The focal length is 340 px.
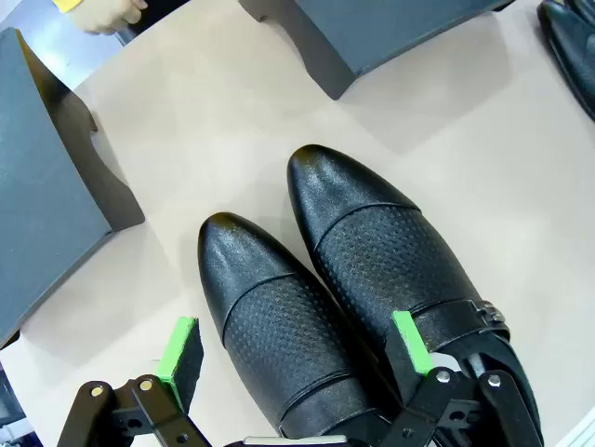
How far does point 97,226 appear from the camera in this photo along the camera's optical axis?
206mm

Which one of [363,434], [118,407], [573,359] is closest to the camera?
[118,407]

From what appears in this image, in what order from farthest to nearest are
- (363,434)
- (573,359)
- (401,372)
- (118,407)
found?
(573,359) → (363,434) → (401,372) → (118,407)

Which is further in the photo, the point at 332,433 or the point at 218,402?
the point at 218,402

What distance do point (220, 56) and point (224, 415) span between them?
32.1cm

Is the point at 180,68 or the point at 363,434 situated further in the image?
the point at 180,68

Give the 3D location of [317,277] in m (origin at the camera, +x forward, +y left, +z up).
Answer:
(0.240, -0.015, -0.035)

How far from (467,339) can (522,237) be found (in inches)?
5.71

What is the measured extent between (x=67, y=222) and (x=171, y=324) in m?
0.118

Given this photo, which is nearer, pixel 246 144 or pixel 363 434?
pixel 363 434

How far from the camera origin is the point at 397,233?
0.199 meters

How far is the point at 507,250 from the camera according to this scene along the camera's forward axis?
0.781 ft

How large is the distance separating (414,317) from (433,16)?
211 millimetres

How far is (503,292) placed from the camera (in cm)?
23.4

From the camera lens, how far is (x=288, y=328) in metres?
0.191

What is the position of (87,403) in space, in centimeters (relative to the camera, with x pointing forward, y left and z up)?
(7.8, 6.3, -5.3)

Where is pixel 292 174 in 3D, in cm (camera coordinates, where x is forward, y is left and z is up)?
(23.3, 0.3, 3.8)

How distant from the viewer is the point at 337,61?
216mm

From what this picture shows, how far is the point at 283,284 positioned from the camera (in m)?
0.207

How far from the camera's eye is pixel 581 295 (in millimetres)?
223

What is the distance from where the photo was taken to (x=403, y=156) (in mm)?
257

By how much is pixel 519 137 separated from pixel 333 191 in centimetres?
18.7

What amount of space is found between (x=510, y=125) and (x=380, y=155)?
130mm
